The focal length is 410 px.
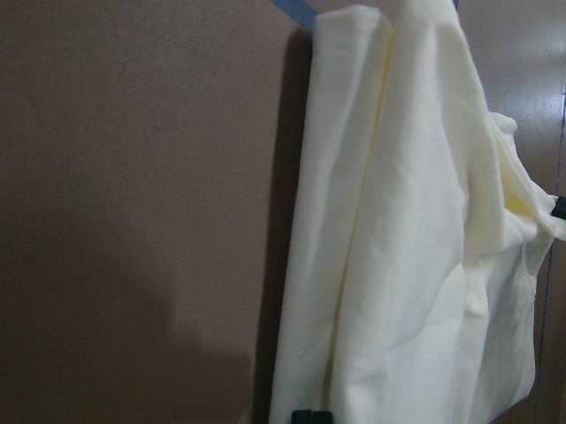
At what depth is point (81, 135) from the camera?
110 millimetres

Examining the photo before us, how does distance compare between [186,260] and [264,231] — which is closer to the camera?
[186,260]

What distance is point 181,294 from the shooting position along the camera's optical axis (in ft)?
0.445

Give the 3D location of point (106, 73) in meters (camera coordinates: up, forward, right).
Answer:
(0.039, 0.114, -0.049)

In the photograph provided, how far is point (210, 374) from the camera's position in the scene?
14.6cm

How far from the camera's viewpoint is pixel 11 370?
101mm

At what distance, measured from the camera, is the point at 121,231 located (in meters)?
0.119

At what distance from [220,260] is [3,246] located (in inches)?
2.62

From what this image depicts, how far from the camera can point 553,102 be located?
513 mm

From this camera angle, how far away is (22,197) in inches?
3.98

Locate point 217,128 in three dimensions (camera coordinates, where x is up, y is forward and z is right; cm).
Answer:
(3.0, 14.2, -2.3)

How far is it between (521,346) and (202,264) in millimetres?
327

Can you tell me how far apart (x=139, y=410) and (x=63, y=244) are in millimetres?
57

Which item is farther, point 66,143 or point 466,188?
point 466,188

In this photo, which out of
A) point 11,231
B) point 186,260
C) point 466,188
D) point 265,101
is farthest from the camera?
point 466,188

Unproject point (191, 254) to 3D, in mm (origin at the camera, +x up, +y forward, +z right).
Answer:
(-14, 138, -31)

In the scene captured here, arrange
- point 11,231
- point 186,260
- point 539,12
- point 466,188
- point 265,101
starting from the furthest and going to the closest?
point 539,12 → point 466,188 → point 265,101 → point 186,260 → point 11,231

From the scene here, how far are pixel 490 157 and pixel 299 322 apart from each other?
0.410ft

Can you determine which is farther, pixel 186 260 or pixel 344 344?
pixel 344 344

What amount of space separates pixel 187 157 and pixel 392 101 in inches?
3.26

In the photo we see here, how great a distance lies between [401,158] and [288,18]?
0.072m

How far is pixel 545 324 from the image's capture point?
1.798ft

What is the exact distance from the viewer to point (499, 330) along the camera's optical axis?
1.084 ft
